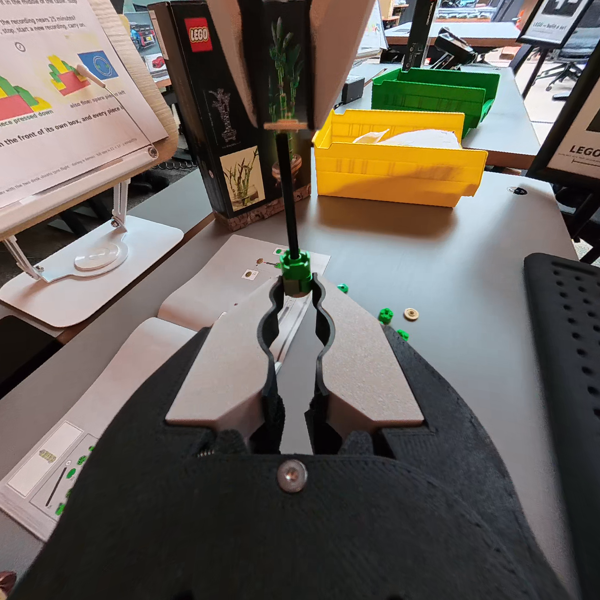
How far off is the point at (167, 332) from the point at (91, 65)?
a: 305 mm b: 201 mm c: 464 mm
a: 305 mm
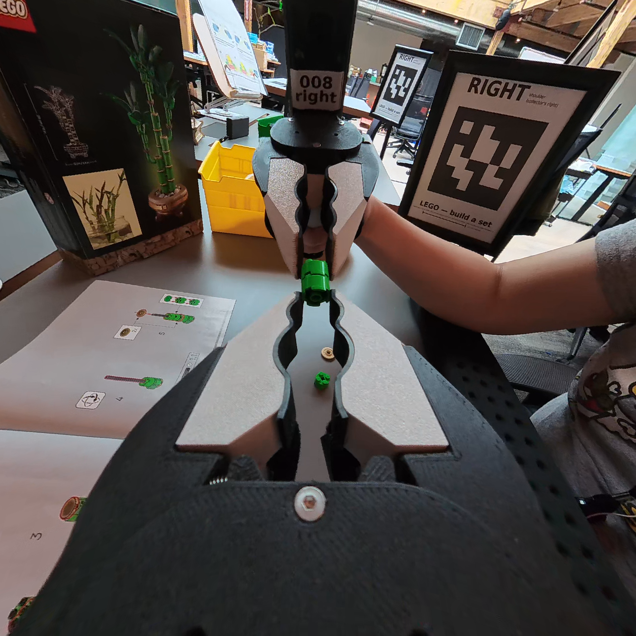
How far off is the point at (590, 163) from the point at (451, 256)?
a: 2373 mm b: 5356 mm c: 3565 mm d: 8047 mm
b: 5356 mm
